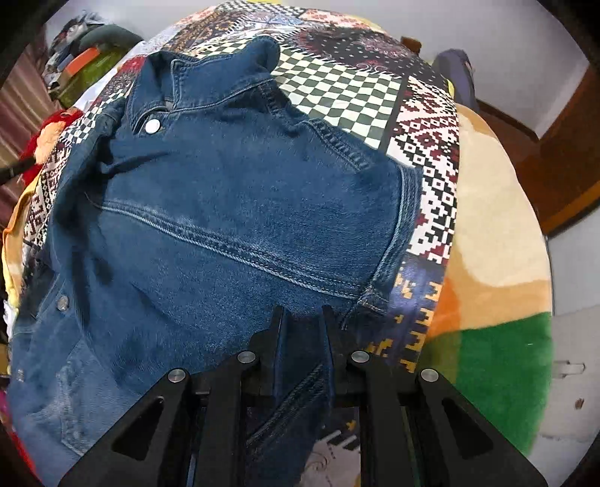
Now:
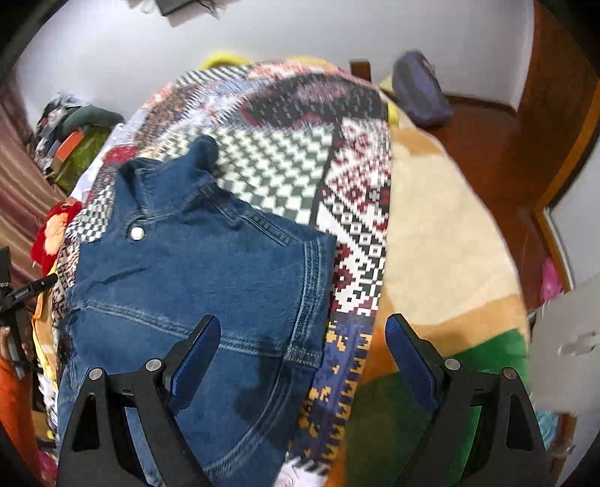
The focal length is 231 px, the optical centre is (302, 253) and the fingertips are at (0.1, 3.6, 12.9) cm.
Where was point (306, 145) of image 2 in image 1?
[372, 84]
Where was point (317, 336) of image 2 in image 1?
[394, 278]
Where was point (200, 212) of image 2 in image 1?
[246, 110]
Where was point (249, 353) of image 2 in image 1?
[316, 290]
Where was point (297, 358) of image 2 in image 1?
[372, 303]
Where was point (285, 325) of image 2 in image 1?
[370, 259]
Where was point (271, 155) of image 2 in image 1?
[332, 81]
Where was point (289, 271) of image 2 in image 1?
[379, 194]
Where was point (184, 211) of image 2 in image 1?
[225, 106]
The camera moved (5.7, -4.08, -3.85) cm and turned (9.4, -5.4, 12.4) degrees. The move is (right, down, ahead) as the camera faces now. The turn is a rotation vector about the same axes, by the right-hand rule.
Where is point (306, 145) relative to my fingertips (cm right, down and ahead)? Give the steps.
Match in image 1: (372, 84)
Lens distortion: too large to triangulate
Estimated depth ≈ 26.9 cm
Right of the camera ≈ 0.5 cm
Down from the camera ≈ -13.5 cm
Offset = (right, down, depth) - fingertips = (0.5, -13.5, 26.9) - (0.1, 3.6, 12.9) = (0.4, -17.1, 14.0) cm
Between the fingers? no
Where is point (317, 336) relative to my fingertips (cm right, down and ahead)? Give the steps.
Match in image 1: (394, 278)
Lens distortion: small
With the camera's turn undone = (394, 278) rotated by (-9.4, 5.4, -12.4) degrees = (431, 295)
Parallax in x = 431 - 317 = 114 px
Pixels from centre = 431 - 302 = 129 px
Depth = (focal length · move right - pixels from centre · move ahead) / parallax = (231 · 5.7 - 129 · (-3.85)) / 114 = (1316.7 - (-496.65)) / 114 = 1813.35 / 114 = 15.9 cm
Right of the camera ≈ 1.1 cm
Down from the camera ≈ 6.0 cm
Offset = (right, down, depth) - fingertips = (1.1, 6.0, 15.9) - (0.1, 3.6, 12.9) = (1.0, 2.4, 3.0) cm
Between the fingers? no
